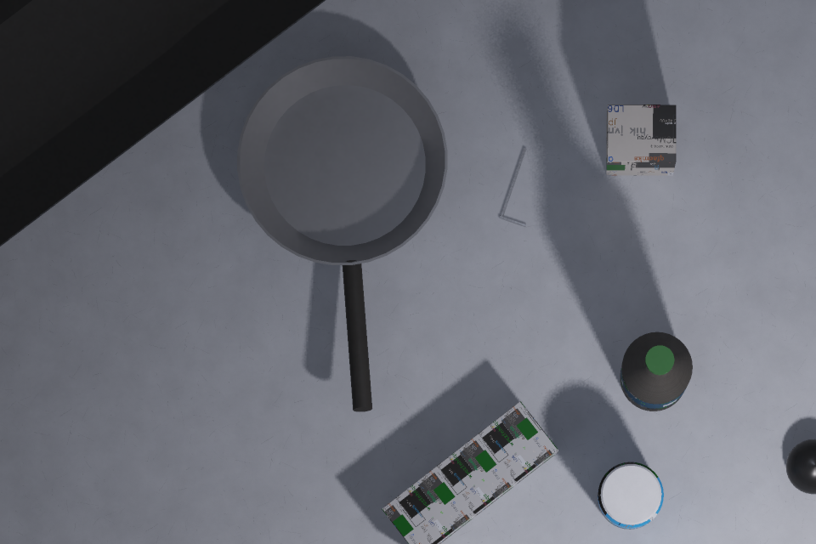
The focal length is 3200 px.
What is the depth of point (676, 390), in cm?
343.6
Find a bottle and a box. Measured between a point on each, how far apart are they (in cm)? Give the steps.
Bottle: at (655, 371), depth ≈ 333.6 cm
Box: at (641, 139), depth ≈ 354.4 cm
Offset across the image ≈ 25.0 cm
Depth offset = 354.4 − 333.6 = 20.8 cm
Total distance = √(offset across the image² + depth offset²) = √(25.0² + 20.8²) = 32.5 cm
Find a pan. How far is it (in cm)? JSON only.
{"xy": [343, 174], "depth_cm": 367.4}
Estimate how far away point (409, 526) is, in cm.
356.6
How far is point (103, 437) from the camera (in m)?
3.664
